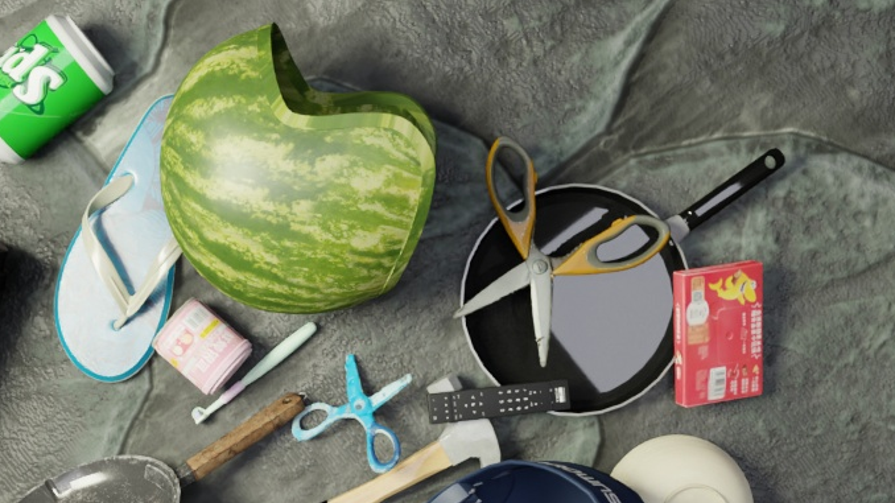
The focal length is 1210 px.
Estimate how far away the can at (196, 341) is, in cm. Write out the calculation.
Edge pixels: (171, 316), (234, 373)
True size across the view ~ 8.3 cm
Size in pixels = sqrt((234 - 171)**2 + (373 - 316)**2) = 85 px
Depth = focal length * true size / size in pixels = 1210 * 8.3 / 85 = 118.2 cm
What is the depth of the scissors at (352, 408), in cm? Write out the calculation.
Edge pixels: (294, 418), (398, 461)
True size across the view ~ 11.0 cm
Size in pixels = sqrt((398 - 294)**2 + (461 - 418)**2) = 113 px
Depth = focal length * true size / size in pixels = 1210 * 11.0 / 113 = 117.8 cm
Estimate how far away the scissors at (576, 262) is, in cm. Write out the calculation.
Edge pixels: (488, 150), (667, 243)
True size across the view ~ 19.5 cm
Size in pixels = sqrt((667 - 488)**2 + (243 - 150)**2) = 202 px
Depth = focal length * true size / size in pixels = 1210 * 19.5 / 202 = 116.8 cm
